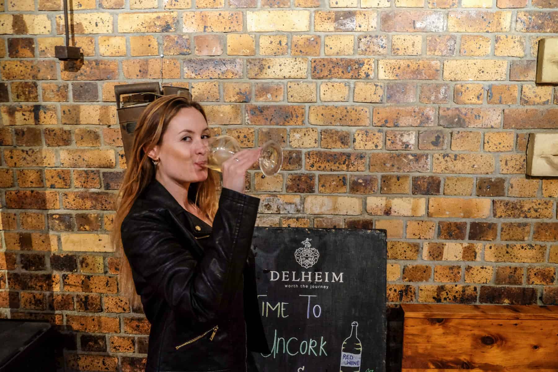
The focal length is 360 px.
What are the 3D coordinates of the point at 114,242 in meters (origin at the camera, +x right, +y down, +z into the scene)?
(-0.54, 0.19, 1.18)

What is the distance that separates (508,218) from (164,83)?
63.7 inches

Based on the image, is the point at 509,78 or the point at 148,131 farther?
the point at 509,78

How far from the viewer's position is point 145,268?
896 mm

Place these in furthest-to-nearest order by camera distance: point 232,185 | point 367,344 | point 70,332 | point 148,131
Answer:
point 70,332
point 367,344
point 148,131
point 232,185

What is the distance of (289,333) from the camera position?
1513 millimetres

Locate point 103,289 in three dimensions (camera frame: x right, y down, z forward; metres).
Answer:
(-0.83, 0.49, 1.72)

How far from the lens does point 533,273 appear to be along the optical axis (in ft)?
5.28

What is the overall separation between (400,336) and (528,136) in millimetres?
1053

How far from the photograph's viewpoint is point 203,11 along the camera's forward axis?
5.06ft

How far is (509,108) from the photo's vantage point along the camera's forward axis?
1531 millimetres

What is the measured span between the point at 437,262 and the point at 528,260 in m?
0.39

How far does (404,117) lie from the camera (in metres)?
1.55

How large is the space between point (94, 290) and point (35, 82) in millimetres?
993

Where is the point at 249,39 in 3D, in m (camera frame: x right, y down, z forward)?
(-0.12, -0.63, 1.54)

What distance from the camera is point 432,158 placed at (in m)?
1.57

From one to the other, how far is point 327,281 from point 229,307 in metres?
0.61

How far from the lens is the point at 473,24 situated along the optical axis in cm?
149

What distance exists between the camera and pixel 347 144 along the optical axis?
1.58m

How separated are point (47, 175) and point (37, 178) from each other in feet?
0.16

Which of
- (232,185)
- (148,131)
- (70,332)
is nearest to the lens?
(232,185)

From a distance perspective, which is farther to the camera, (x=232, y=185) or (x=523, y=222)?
(x=523, y=222)

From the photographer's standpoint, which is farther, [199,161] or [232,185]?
[199,161]
